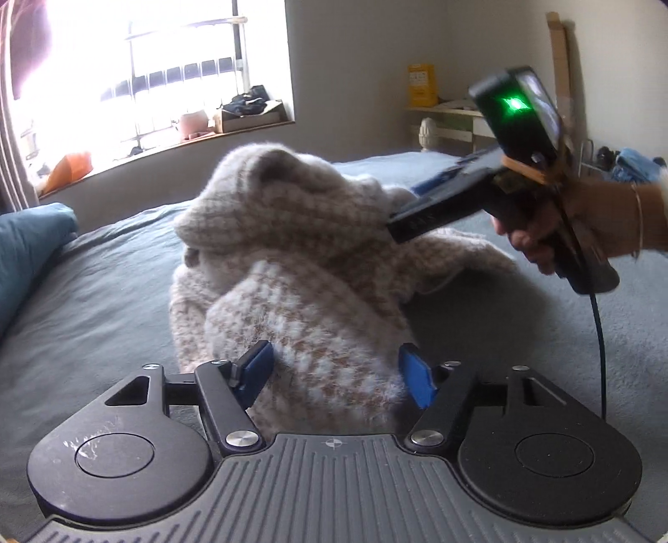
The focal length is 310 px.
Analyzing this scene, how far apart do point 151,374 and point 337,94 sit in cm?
173.1

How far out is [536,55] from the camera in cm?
117.0

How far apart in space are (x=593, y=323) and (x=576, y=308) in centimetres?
3.1

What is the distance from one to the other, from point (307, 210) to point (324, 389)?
0.113 m

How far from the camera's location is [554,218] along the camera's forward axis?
0.169m

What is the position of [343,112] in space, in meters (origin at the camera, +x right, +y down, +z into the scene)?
(0.035, -0.881, 1.551)

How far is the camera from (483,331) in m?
0.276

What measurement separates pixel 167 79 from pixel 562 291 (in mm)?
2302

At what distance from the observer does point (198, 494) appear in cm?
4.5

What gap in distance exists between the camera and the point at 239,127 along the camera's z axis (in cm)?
144.9

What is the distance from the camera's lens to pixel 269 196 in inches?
7.22

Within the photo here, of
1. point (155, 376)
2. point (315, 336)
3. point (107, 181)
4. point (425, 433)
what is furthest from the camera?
point (107, 181)

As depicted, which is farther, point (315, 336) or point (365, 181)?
point (365, 181)

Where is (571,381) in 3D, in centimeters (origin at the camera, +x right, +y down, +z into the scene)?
(20.7, 9.5, 20.5)

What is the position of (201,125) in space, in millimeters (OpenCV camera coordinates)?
(-801, -875, 1567)

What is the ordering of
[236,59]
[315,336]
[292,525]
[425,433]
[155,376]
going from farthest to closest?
1. [236,59]
2. [315,336]
3. [155,376]
4. [425,433]
5. [292,525]

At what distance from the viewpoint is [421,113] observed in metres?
1.628

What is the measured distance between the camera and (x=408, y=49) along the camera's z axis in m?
1.501

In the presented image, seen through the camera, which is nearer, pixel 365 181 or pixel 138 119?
pixel 365 181

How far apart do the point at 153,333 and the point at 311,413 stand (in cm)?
26.1

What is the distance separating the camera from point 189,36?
4.861ft

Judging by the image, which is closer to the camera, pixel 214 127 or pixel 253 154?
pixel 253 154

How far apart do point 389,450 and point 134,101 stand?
90.73 inches
